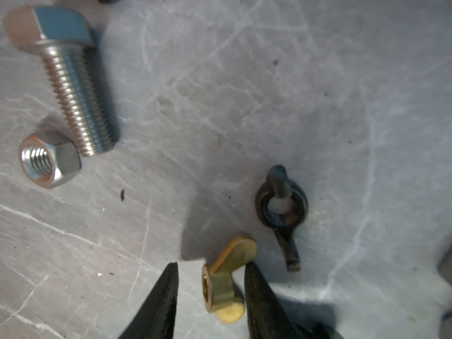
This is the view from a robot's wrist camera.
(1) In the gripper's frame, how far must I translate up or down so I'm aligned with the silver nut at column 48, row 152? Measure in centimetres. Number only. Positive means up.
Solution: 5.3
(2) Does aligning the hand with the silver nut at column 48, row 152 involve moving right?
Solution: No
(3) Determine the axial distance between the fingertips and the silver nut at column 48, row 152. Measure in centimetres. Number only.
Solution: 2.0
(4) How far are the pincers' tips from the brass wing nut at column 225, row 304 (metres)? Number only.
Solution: 0.016
